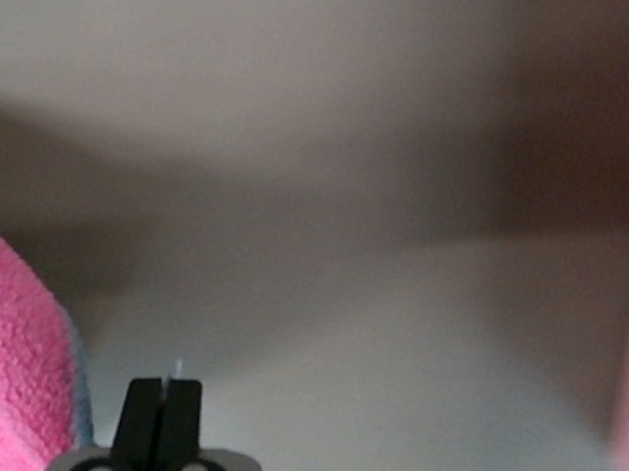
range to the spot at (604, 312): 277 millimetres.
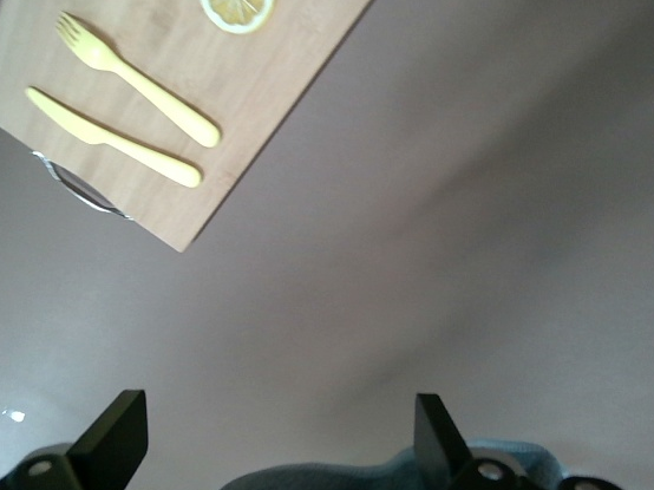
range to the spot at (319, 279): 478 millimetres.
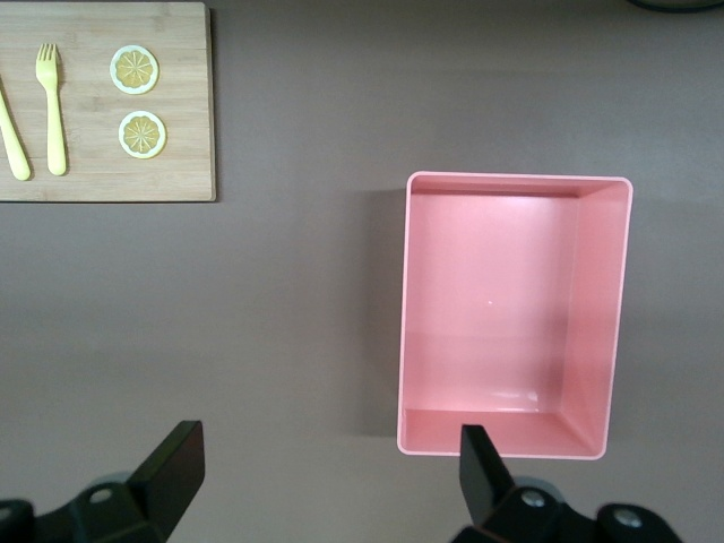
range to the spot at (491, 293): 580 millimetres.
